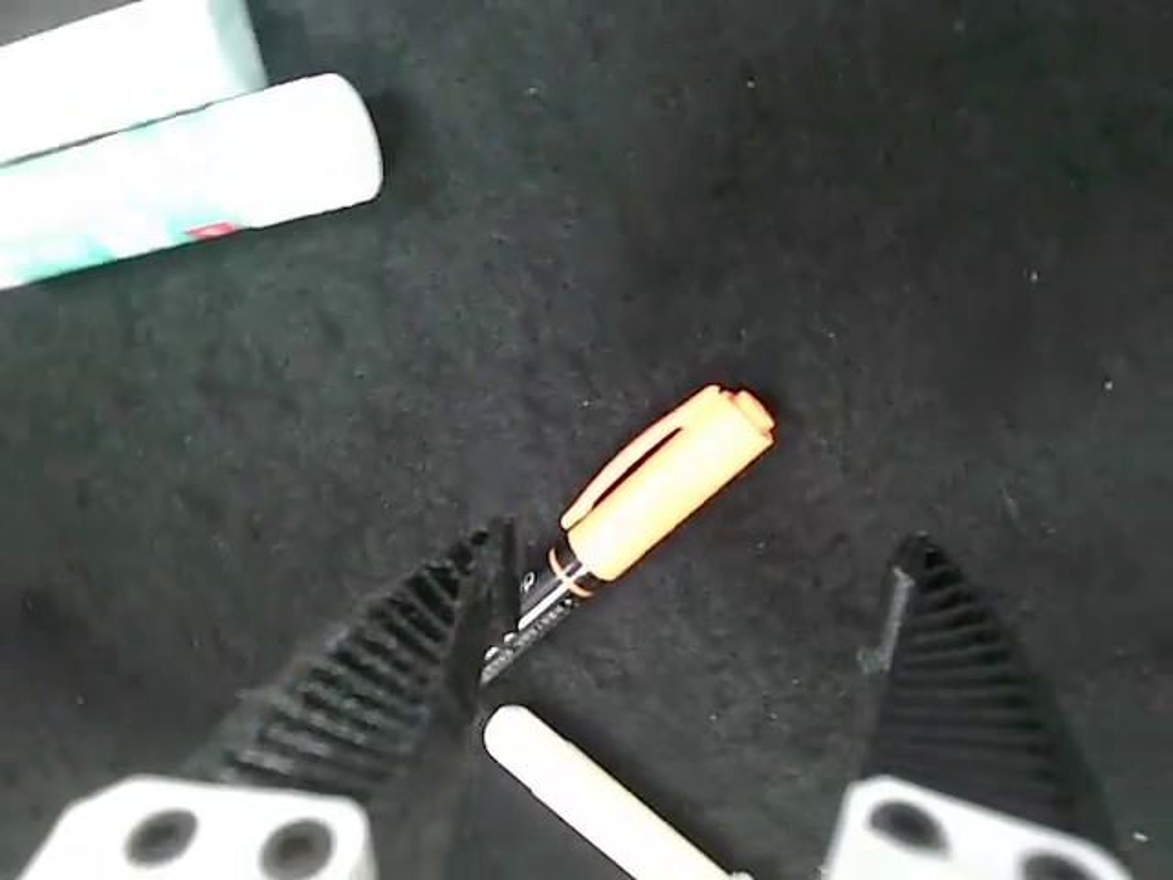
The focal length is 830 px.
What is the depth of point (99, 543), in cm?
18.8
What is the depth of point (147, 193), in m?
0.146
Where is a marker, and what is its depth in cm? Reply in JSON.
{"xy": [710, 439], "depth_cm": 14.9}
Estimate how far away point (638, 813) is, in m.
0.174
